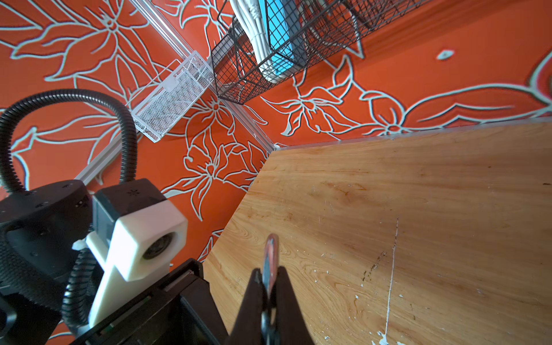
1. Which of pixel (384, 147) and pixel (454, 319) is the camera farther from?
Pixel (384, 147)
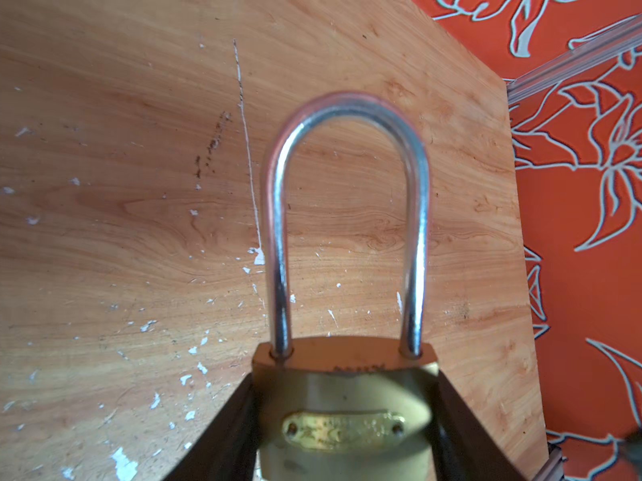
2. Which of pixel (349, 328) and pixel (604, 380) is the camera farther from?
Pixel (604, 380)
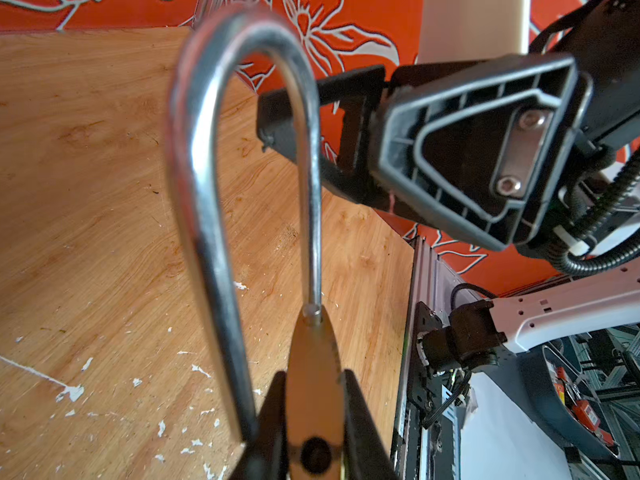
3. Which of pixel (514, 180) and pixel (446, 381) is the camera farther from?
Pixel (446, 381)
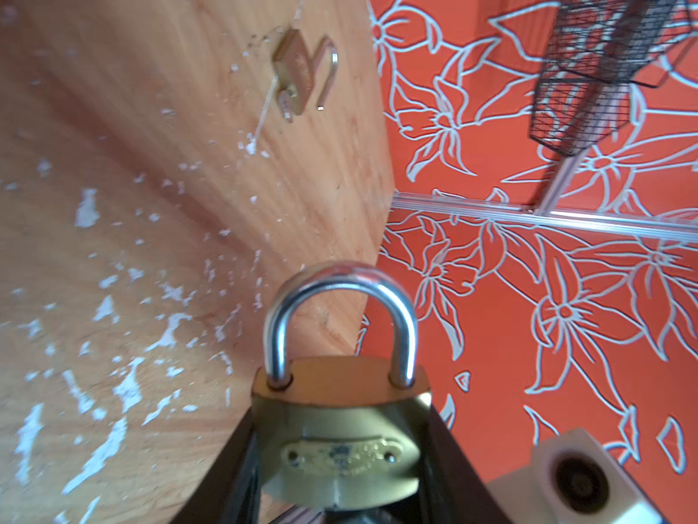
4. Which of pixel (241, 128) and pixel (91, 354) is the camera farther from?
Pixel (241, 128)
